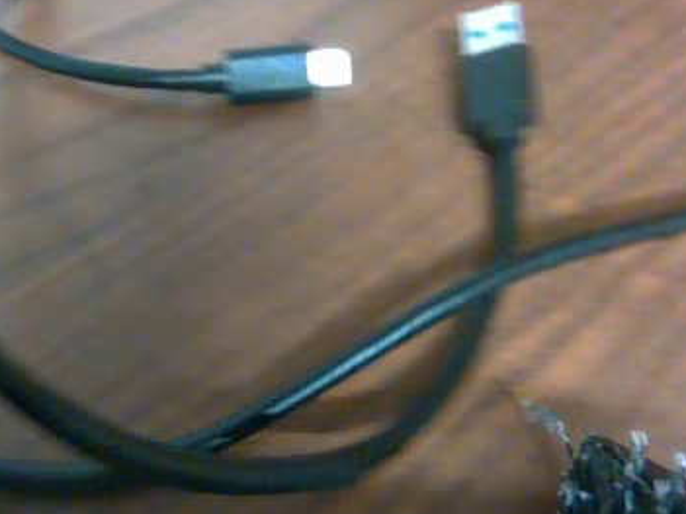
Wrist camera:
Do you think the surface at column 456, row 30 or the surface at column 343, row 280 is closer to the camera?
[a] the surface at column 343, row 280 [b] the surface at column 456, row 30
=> [a] the surface at column 343, row 280
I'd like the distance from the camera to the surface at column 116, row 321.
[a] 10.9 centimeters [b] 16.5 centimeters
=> [a] 10.9 centimeters
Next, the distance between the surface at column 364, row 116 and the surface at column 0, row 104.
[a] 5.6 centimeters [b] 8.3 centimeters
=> [b] 8.3 centimeters
